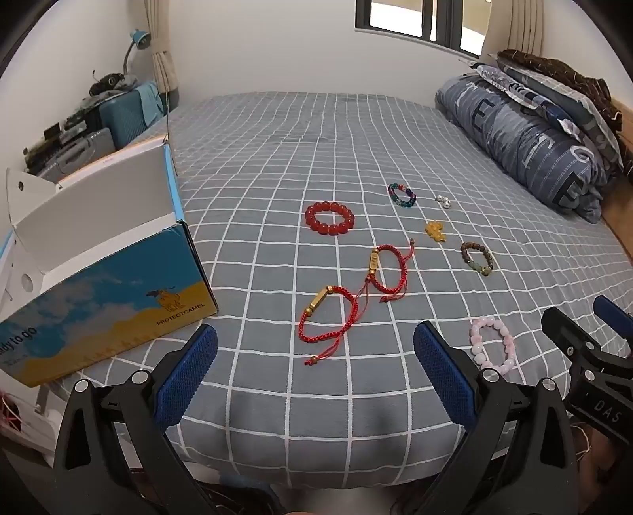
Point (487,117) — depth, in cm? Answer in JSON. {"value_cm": 63.1}
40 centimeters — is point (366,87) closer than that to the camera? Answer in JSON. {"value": false}
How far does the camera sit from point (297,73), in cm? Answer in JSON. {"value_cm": 95.1}
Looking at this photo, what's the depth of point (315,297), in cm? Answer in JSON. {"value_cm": 25.2}
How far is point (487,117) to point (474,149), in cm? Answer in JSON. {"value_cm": 15.7}
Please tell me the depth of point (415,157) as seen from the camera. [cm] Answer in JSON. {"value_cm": 60.1}
